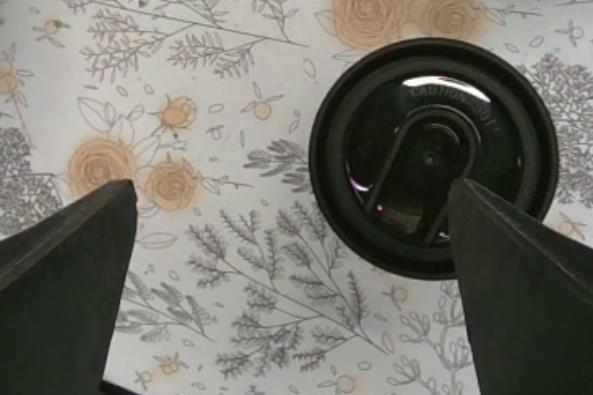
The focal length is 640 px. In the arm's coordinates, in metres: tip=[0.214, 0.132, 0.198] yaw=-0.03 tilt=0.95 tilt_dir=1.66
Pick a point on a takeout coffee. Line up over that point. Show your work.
Takeout coffee: at (434, 156)
Spot straight below the gripper: (331, 182)
Error right in the image ~ 0.036 m
Error up in the image ~ 0.009 m
Image right, in the arm's axes = (cos(yaw), sin(yaw)) = (cos(-0.03), sin(-0.03)) = (1.000, -0.030)
Image up, in the arm's axes = (-sin(yaw), cos(yaw)) = (0.030, 1.000)
Move = error right * image right + error up * image up = 0.036 * (1.000, -0.030) + 0.009 * (0.030, 1.000) = (0.036, 0.008) m
Target = tip + move = (0.214, 0.132) + (0.036, 0.008) = (0.250, 0.140) m
Distance to move = sqrt(0.036**2 + 0.008**2) = 0.037 m
Lined up before the move (within 0.02 m)? 0.037 >= 0.02, so no
